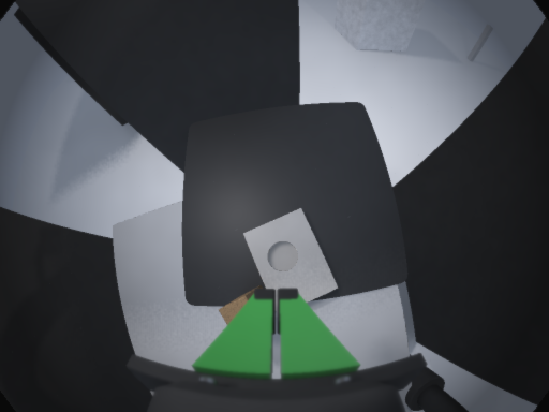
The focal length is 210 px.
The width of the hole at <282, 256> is 0.05 m.
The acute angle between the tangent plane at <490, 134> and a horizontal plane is 90°.
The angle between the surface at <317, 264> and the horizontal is 0°.
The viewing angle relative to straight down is 16°.
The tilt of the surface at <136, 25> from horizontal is 90°.
